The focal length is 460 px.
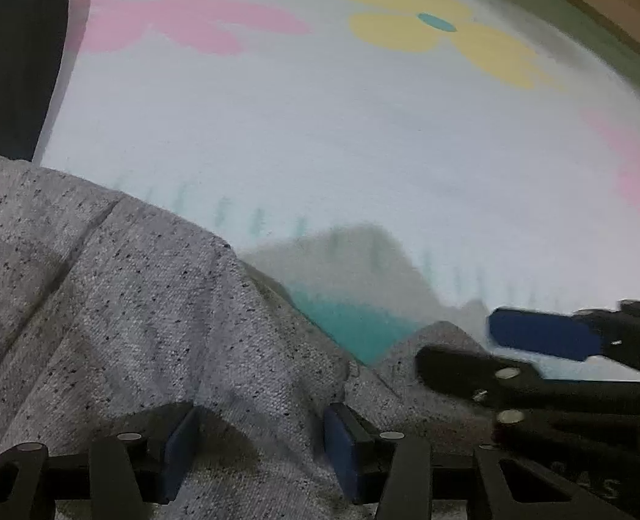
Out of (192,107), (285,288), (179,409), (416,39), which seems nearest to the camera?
(179,409)

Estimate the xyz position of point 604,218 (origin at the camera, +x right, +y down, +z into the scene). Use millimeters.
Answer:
(229, -41, 322)

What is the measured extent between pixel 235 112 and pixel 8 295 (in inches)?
6.43

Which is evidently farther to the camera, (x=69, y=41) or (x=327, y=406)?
(x=69, y=41)

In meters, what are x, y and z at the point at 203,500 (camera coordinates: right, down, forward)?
(-0.035, 0.074, 0.125)

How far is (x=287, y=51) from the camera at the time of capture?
12.00 inches

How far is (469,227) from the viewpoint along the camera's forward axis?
0.249 metres

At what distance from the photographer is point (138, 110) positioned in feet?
0.747

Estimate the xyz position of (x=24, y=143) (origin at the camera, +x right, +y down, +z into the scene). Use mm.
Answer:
(-144, -64, 193)

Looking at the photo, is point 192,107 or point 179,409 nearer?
point 179,409

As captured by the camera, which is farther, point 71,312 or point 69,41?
point 69,41

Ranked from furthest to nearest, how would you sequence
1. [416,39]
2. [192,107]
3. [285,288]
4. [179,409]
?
[416,39] → [192,107] → [285,288] → [179,409]

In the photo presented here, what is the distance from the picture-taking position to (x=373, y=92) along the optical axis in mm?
303

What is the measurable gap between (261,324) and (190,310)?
2.3 centimetres

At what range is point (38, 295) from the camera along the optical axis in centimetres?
12.5

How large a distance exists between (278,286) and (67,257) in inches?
3.28

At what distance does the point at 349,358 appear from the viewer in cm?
15.9

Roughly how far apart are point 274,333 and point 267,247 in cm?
6.0

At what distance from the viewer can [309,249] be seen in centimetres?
20.3

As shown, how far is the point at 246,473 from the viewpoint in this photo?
129 millimetres

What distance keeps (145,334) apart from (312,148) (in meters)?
0.149

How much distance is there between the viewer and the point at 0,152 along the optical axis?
0.184 metres

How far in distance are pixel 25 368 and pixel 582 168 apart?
0.419 m
